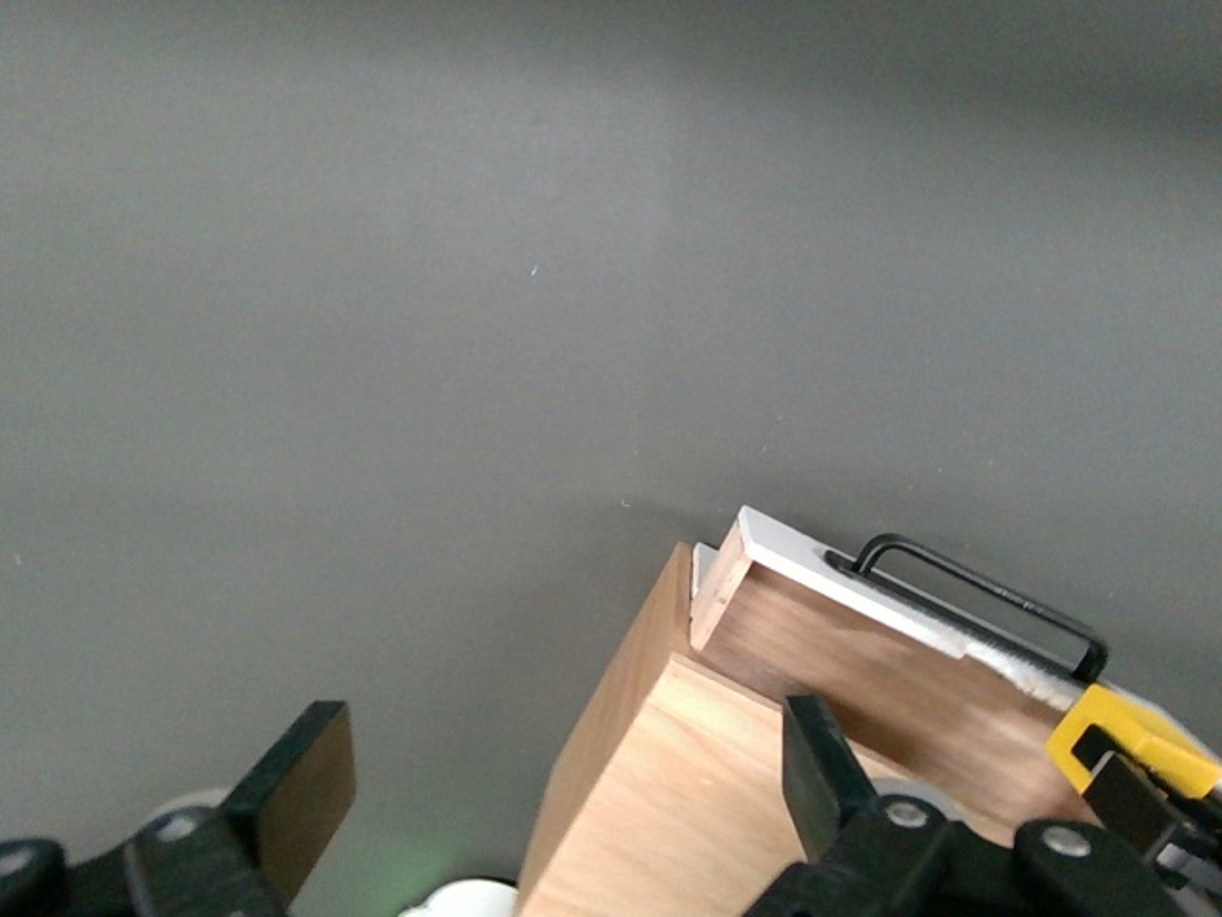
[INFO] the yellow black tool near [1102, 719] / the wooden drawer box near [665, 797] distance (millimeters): 241
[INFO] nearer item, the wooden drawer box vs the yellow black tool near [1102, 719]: yellow black tool
